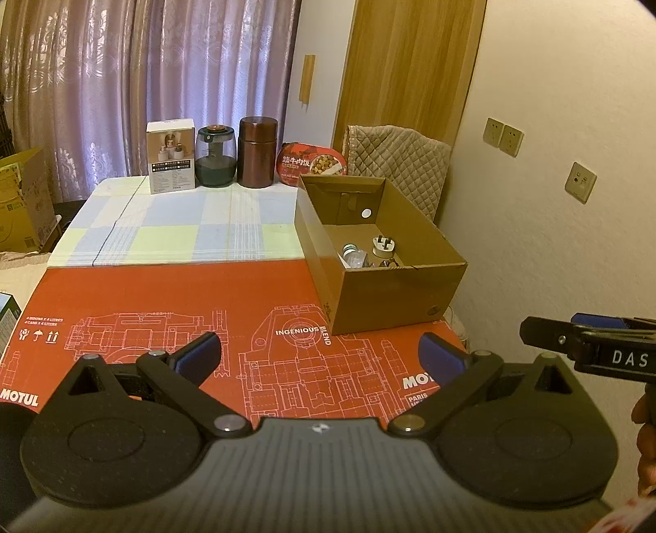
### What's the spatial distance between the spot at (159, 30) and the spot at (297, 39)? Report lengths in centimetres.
74.9 cm.

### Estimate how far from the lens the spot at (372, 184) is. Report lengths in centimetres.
70.3 cm.

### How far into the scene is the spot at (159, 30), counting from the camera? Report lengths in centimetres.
108.1 cm.

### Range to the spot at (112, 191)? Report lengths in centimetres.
73.7 cm.

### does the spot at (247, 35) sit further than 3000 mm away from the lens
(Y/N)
N.

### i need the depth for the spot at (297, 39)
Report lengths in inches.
50.8 in.

